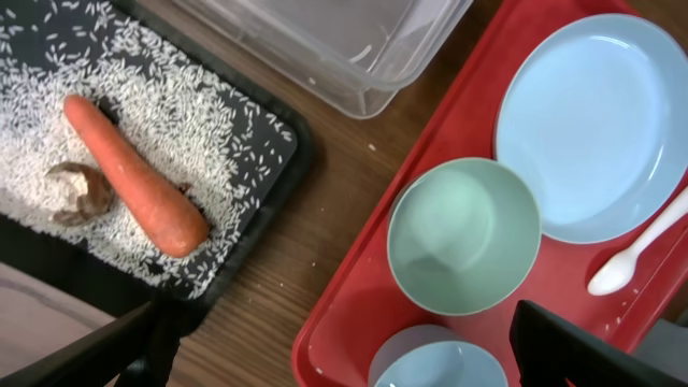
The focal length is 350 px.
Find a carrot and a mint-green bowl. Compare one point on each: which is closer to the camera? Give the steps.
Carrot: at (168, 216), depth ≈ 23.2 cm
Mint-green bowl: at (464, 225), depth ≈ 29.8 cm
Depths: 23.2 < 29.8
Closer to the camera: carrot
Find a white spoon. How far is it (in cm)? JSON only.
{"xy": [613, 277], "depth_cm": 32.5}
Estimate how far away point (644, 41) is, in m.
0.283
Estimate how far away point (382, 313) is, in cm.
30.5
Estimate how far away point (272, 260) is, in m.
0.286
